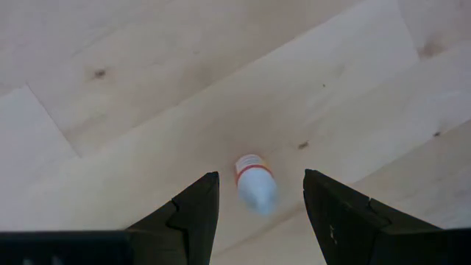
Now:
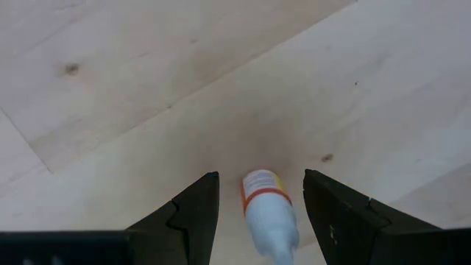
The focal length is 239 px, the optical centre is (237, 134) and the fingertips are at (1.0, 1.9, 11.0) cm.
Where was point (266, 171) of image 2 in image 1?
[254, 155]
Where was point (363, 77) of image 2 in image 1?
[329, 82]
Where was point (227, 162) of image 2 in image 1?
[222, 149]
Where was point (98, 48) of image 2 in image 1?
[120, 58]
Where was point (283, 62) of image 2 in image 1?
[266, 70]
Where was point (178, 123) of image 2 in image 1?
[183, 118]
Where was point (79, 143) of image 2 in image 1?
[103, 134]
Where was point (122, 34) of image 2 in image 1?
[140, 48]
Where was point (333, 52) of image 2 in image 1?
[304, 63]
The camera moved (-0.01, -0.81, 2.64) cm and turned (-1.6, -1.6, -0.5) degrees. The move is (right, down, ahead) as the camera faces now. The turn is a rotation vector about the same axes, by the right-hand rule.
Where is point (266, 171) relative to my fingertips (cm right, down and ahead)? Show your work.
Match in image 1: (254, 155)
Lens distortion: small
With the camera's turn undone = (254, 155) rotated by (1.6, 1.6, 0.5) degrees = (261, 149)
Parallax in y = 149 - 171 = -22 px
Pixels from centre = 149 - 134 = 15 px
Depth = (focal length · move down - pixels from centre · move ahead) / parallax = (239 · (-0.81) - 15 · 2.64) / (-22) = (-193.59 - 39.6) / (-22) = -233.19 / (-22) = 10.6 cm
Right of the camera = (x - centre x) · depth / focal length = (266 - 237) · 10.6 / 239 = 1.3 cm
Down from the camera = (y - centre y) · depth / focal length = (171 - 134) · 10.6 / 239 = 1.6 cm
Offset = (right, down, depth) - fingertips = (1.3, 1.6, 10.6) - (1.0, 1.9, 11.0) = (0.3, -0.3, -0.4) cm
Is that point where the fingertips would close? yes
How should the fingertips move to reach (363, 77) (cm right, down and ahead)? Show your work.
Match in image 1: (329, 82)
Lens distortion: small
With the camera's turn undone = (329, 82) rotated by (1.6, 1.6, 0.5) degrees = (338, 75)
Parallax in x = 338 - 363 = -25 px
Pixels from centre = 338 - 237 = 101 px
Depth = (focal length · move right - pixels from centre · move ahead) / parallax = (239 · (-0.01) - 101 · 2.64) / (-25) = (-2.39 - 266.64) / (-25) = -269.03 / (-25) = 10.8 cm
Right of the camera = (x - centre x) · depth / focal length = (363 - 237) · 10.8 / 239 = 5.7 cm
Down from the camera = (y - centre y) · depth / focal length = (77 - 134) · 10.8 / 239 = -2.6 cm
Offset = (right, down, depth) - fingertips = (5.7, -2.6, 10.8) - (1.0, 1.9, 11.0) = (4.7, -4.5, -0.2) cm
Is that point where the fingertips would close? no
